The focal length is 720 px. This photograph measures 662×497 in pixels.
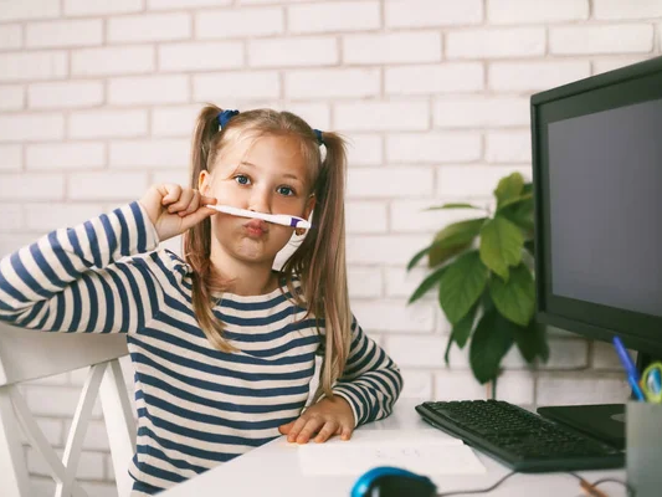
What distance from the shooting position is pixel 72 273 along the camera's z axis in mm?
1004

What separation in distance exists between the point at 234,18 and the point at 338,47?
284mm

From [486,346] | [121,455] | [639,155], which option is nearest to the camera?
[639,155]

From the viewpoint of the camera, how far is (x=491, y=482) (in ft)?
2.59

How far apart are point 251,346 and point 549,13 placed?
108cm

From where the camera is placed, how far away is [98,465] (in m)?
1.91

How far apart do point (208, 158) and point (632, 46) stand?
1.03 metres

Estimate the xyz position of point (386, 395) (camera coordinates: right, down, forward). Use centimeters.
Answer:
(10, 26, 125)

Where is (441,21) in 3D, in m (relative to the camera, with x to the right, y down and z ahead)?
(0.27, -0.55, 1.74)

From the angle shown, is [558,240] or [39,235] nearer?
[558,240]

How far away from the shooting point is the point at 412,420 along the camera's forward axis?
46.7 inches

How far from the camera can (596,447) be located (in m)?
0.87

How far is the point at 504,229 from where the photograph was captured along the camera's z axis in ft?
4.90

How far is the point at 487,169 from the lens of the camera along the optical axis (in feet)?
5.70

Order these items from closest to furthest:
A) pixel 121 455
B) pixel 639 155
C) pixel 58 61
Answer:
pixel 639 155 < pixel 121 455 < pixel 58 61

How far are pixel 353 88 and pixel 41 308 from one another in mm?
1030

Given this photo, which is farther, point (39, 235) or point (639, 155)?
point (39, 235)

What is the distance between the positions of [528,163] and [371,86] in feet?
1.39

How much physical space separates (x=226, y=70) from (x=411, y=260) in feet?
2.23

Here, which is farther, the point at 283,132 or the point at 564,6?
the point at 564,6

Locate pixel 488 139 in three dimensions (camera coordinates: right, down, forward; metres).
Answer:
(0.38, -0.26, 1.73)

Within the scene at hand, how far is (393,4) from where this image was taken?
5.75 feet

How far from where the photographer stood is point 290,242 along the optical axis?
173 centimetres
